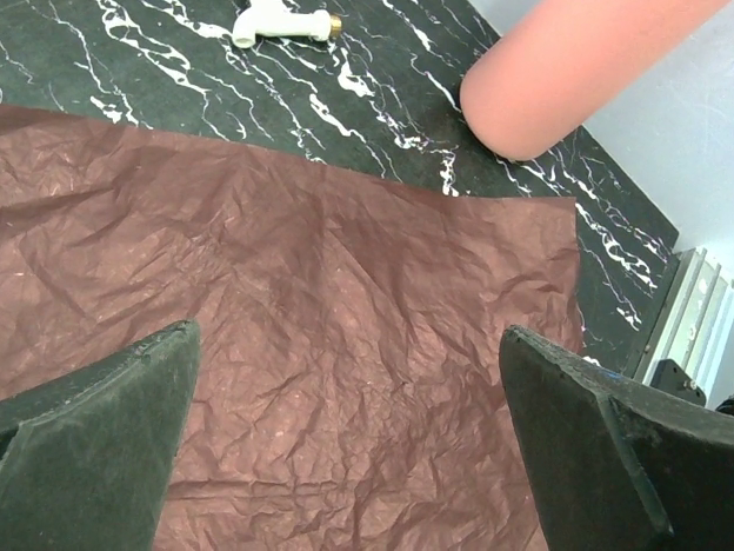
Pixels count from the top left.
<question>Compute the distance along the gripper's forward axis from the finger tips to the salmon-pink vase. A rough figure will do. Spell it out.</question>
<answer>thirty-four centimetres</answer>
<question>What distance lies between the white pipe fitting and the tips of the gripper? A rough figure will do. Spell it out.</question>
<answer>forty centimetres</answer>
